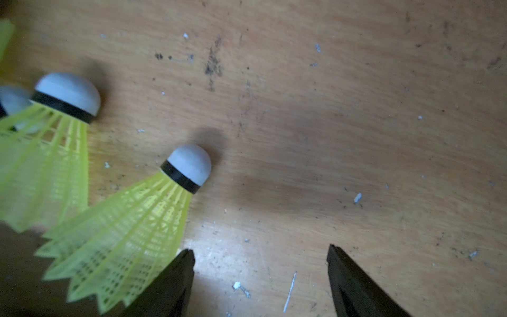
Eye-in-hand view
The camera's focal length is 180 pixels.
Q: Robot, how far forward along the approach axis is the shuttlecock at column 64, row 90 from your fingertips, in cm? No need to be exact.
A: roughly 4 cm
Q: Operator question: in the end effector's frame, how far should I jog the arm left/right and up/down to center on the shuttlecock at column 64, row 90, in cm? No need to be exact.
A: left 11 cm and up 7 cm
